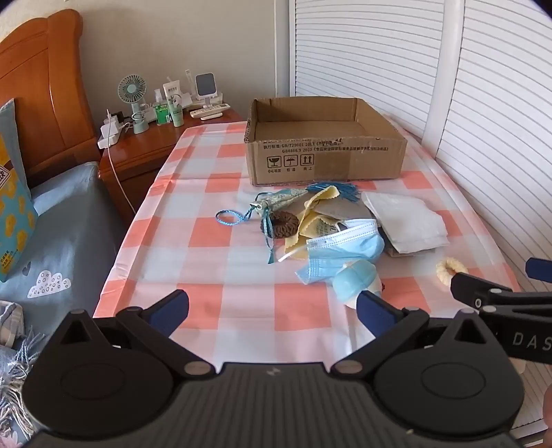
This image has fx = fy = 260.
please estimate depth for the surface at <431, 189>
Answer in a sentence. Judging by eye, the surface at <431, 189> is 38.5 cm from the camera.
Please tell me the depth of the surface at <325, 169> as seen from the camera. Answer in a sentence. The camera sees the surface at <325, 169> at a depth of 38.6 cm.
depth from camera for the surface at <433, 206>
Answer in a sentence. The surface at <433, 206> is at a depth of 35.4 cm.
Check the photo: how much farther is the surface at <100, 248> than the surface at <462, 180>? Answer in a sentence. The range offset of the surface at <100, 248> beyond the surface at <462, 180> is 6.9 cm.
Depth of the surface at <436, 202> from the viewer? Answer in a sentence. From the viewpoint of this photo, the surface at <436, 202> is 36.0 cm away.
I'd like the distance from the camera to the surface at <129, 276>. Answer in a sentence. Judging by eye, the surface at <129, 276> is 28.3 cm from the camera.
